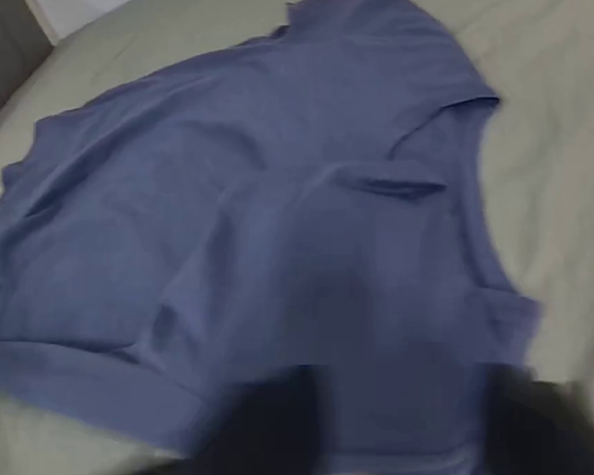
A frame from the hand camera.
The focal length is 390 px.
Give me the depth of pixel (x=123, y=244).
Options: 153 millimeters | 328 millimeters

328 millimeters

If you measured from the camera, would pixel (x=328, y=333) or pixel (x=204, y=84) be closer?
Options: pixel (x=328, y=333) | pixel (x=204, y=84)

pixel (x=328, y=333)

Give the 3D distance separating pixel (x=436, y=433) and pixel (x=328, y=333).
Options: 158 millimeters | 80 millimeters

80 millimeters

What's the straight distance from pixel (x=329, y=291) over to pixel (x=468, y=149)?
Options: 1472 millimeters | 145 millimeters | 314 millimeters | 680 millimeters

145 millimeters

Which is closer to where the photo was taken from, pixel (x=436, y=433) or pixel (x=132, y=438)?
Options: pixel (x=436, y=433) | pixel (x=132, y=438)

pixel (x=436, y=433)

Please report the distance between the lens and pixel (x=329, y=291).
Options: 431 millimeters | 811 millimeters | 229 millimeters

229 millimeters

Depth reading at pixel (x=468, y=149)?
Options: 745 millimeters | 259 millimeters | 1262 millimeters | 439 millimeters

259 millimeters

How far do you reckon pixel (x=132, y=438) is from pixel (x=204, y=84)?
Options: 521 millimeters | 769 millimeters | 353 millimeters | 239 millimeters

353 millimeters

